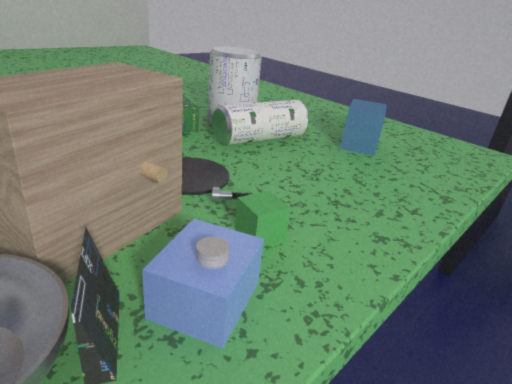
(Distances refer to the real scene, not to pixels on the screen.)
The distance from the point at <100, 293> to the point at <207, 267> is 6 cm.
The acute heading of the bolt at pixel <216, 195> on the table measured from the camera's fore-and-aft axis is 83 deg.
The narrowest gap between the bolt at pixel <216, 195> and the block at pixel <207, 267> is 9 cm.
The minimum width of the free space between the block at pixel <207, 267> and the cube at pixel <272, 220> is 4 cm.
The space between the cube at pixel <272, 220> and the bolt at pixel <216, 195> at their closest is 3 cm.
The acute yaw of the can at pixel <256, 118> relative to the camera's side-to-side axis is 32 deg.
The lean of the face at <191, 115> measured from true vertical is 0 deg.
